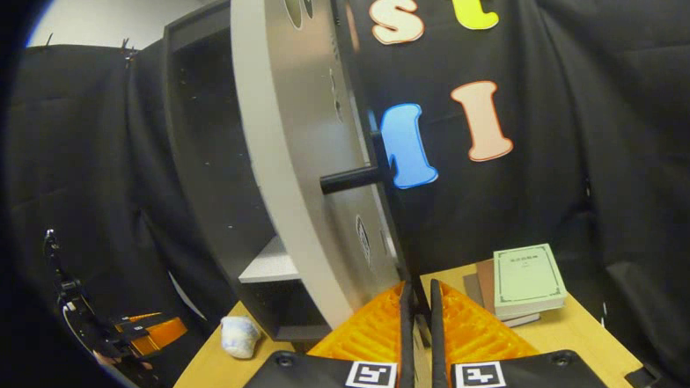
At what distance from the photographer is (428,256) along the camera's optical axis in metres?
0.974

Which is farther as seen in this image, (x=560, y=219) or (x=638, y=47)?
(x=560, y=219)

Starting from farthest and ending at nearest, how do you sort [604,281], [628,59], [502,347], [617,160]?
[604,281] → [617,160] → [628,59] → [502,347]

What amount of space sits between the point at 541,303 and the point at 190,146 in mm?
838

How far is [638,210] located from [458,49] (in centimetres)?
89.3

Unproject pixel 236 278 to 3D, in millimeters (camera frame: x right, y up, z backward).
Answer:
(-243, -204, -554)

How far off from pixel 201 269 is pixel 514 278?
1152 millimetres

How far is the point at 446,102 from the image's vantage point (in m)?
0.857

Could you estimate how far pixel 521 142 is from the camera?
0.858m

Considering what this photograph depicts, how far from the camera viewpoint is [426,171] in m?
0.893

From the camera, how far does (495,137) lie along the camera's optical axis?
0.858 m

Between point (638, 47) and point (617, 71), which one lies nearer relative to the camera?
point (638, 47)

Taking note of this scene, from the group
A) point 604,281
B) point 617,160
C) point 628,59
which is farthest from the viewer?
point 604,281

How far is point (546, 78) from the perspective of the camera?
0.739 meters

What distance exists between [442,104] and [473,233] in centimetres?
54.6

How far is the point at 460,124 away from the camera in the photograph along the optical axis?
867mm

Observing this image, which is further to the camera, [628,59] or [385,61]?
[385,61]

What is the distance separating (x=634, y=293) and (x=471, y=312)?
99.5 centimetres

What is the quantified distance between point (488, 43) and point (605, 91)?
47.3cm

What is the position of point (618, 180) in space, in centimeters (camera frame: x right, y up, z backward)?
(84.2, 2.2, -57.4)

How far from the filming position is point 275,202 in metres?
0.101

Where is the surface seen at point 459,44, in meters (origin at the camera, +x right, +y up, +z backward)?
(0.380, 0.606, -0.807)

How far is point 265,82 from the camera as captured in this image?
8.8 cm
